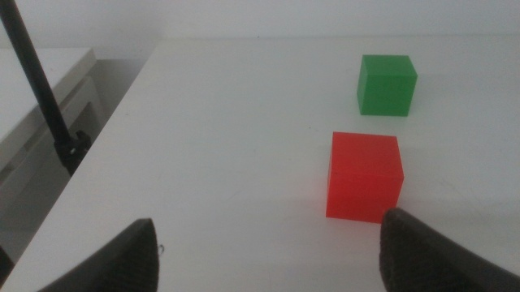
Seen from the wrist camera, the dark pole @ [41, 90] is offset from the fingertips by 9.4 inches to the left.
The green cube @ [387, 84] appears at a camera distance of 15.5 inches.
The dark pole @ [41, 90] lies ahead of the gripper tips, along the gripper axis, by 11.5 inches.
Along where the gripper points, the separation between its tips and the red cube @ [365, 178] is 5.6 inches.
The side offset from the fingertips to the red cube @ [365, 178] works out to 2.9 inches to the right.
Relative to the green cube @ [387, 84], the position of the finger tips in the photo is lower.
